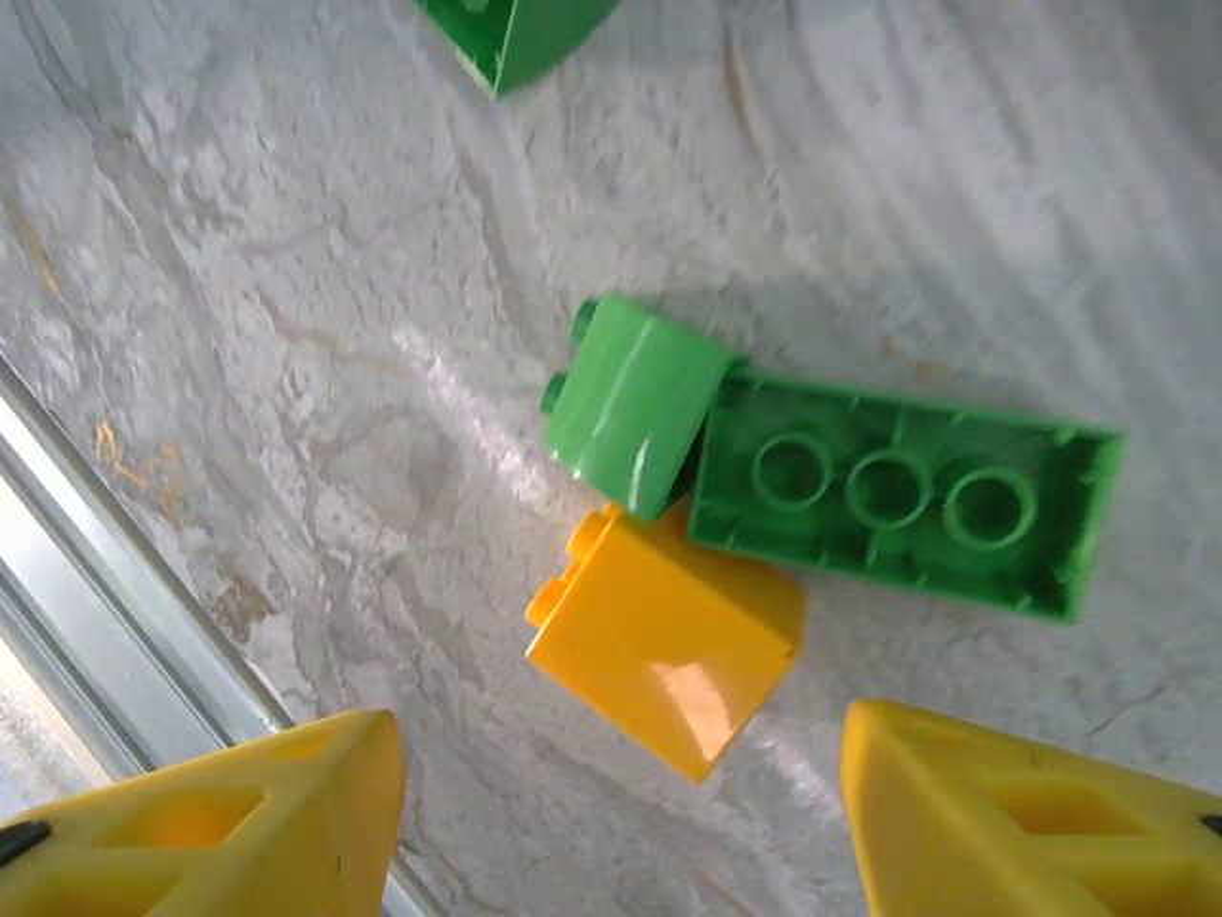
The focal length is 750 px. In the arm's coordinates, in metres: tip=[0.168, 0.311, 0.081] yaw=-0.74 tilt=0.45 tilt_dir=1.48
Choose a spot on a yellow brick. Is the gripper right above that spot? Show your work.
Yellow brick: pixel (667, 640)
Where the gripper would land: (676, 653)
Gap right in the image ≈ -0.002 m
Gap up in the image ≈ 0.002 m
Image right, in the arm's axes = (cos(yaw), sin(yaw)) = (cos(-0.74), sin(-0.74)) = (0.738, -0.674)
Image up, in the arm's axes = (-sin(yaw), cos(yaw)) = (0.674, 0.738)
Move = gap right · image right + gap up · image up = -0.002 · (0.738, -0.674) + 0.002 · (0.674, 0.738) = (0.000, 0.003) m
New position = tip + move = (0.168, 0.311) + (0.000, 0.003) = (0.168, 0.314) m
Distance to move = √(0.000² + 0.003²) = 0.003 m
Lined up (within 0.02 m)? 0.003 < 0.02, so yes
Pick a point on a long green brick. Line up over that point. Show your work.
Long green brick: pixel (888, 493)
Where the gripper would land: (676, 653)
Gap right in the image ≈ 0.034 m
Gap up in the image ≈ 0.025 m
Image right, in the arm's axes = (cos(yaw), sin(yaw)) = (cos(-0.74), sin(-0.74)) = (0.738, -0.674)
Image up, in the arm's axes = (-sin(yaw), cos(yaw)) = (0.674, 0.738)
Move = gap right · image right + gap up · image up = 0.034 · (0.738, -0.674) + 0.025 · (0.674, 0.738) = (0.042, -0.004) m
New position = tip + move = (0.168, 0.311) + (0.042, -0.004) = (0.210, 0.307) m
Distance to move = √(0.042² + (-0.004)²) = 0.042 m
Already lined up (within 0.02 m)? 0.042 ≥ 0.02, so no
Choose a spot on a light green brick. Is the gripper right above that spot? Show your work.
Light green brick: pixel (631, 405)
Where the gripper would land: (676, 653)
Gap right in the image ≈ -0.008 m
Gap up in the image ≈ 0.041 m
Image right, in the arm's axes = (cos(yaw), sin(yaw)) = (cos(-0.74), sin(-0.74)) = (0.738, -0.674)
Image up, in the arm's axes = (-sin(yaw), cos(yaw)) = (0.674, 0.738)
Move = gap right · image right + gap up · image up = -0.008 · (0.738, -0.674) + 0.041 · (0.674, 0.738) = (0.022, 0.036) m
New position = tip + move = (0.168, 0.311) + (0.022, 0.036) = (0.190, 0.347) m
Distance to move = √(0.022² + 0.036²) = 0.042 m
Lined up (within 0.02 m)? 0.042 ≥ 0.02, so no
